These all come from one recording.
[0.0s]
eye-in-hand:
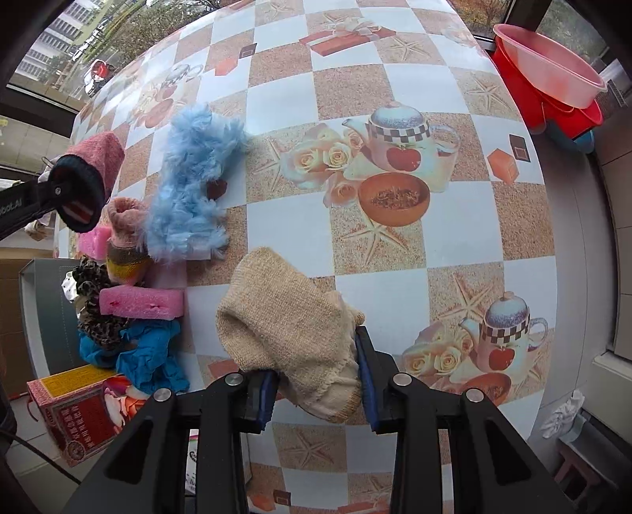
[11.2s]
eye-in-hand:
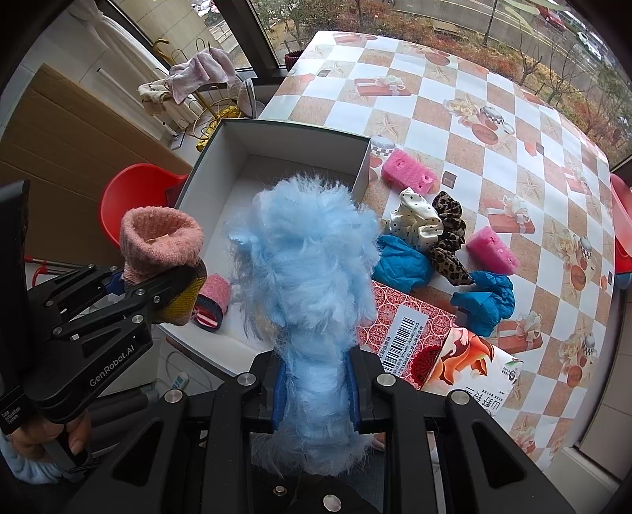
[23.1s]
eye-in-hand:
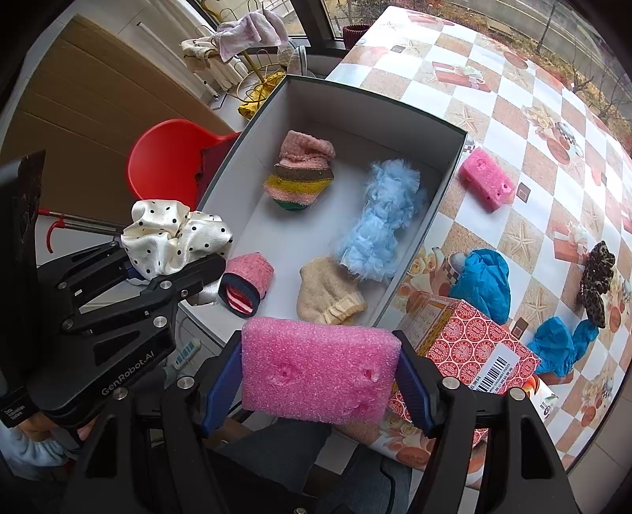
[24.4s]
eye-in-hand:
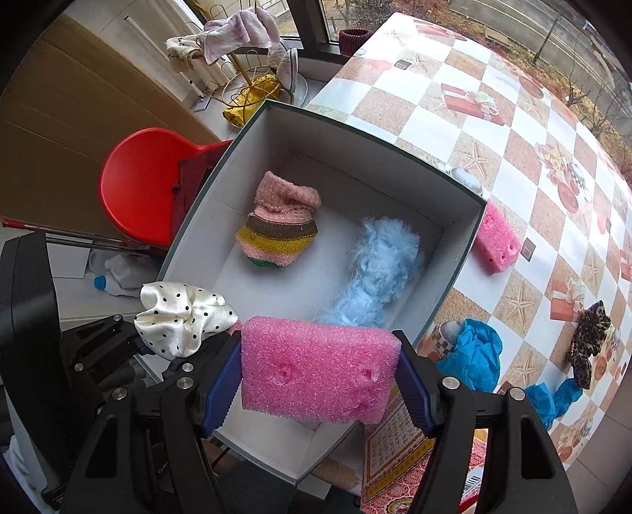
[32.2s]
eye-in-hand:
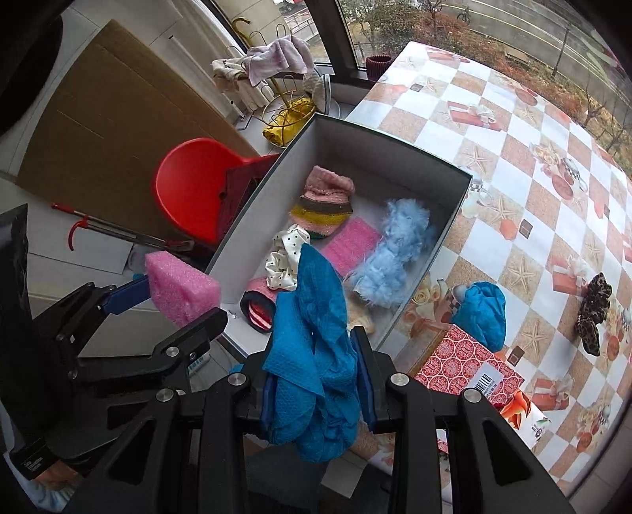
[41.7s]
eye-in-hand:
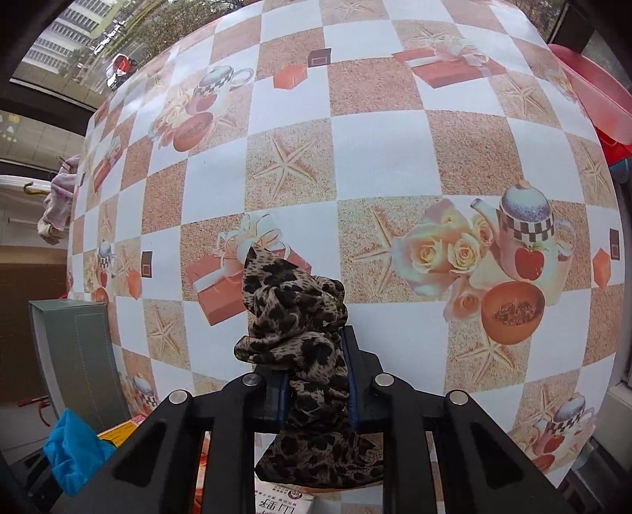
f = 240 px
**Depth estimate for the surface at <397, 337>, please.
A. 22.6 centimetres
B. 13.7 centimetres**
B.

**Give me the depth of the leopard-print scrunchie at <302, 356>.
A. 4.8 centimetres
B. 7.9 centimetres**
B.

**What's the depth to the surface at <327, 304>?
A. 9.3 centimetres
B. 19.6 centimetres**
A.

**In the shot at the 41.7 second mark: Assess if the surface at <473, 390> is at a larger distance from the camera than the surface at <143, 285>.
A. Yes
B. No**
B.

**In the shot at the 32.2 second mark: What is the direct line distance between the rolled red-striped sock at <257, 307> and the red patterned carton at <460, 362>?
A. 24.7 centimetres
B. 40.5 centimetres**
A.

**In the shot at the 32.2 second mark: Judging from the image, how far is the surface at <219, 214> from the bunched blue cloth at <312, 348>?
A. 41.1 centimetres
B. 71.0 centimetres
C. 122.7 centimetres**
B.

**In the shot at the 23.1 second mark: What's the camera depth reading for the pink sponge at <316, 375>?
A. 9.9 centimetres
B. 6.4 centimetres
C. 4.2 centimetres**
A.

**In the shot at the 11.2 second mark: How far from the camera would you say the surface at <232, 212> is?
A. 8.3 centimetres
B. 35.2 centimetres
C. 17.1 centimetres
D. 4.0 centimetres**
B.

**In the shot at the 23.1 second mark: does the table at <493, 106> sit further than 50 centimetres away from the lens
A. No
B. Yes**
A.

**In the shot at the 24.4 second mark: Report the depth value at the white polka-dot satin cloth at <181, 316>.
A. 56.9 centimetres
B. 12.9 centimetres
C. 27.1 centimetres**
B.

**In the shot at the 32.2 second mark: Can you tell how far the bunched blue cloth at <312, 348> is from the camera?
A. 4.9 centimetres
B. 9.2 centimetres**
B.

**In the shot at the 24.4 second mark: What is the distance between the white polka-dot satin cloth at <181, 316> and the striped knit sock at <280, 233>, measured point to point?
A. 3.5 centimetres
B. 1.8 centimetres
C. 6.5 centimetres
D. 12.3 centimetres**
D.

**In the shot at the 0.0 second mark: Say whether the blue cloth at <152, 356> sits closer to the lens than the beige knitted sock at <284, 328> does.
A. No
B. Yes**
A.

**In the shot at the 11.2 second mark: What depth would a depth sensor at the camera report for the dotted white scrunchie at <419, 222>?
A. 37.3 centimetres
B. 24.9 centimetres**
B.

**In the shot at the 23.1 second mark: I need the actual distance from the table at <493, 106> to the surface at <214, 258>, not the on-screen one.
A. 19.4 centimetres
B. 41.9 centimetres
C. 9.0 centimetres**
B.

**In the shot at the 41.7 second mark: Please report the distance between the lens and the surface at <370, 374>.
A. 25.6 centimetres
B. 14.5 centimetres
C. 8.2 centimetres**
C.

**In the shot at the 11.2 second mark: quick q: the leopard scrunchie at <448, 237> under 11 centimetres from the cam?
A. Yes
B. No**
B.

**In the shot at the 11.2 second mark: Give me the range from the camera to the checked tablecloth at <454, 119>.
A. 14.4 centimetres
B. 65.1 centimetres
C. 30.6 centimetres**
C.

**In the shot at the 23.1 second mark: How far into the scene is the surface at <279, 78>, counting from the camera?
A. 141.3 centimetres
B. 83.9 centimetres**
B.

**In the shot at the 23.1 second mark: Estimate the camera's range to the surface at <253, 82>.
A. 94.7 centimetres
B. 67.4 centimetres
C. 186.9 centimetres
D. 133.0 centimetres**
A.

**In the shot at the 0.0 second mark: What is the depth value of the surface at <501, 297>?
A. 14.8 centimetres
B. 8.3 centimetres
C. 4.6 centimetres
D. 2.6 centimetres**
A.

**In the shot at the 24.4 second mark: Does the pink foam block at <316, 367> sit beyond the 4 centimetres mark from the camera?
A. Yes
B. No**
A.

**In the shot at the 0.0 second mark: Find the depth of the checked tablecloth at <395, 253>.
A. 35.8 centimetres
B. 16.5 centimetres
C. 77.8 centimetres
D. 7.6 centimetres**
B.

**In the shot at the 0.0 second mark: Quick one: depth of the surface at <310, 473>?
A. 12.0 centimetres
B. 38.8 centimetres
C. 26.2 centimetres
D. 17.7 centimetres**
D.

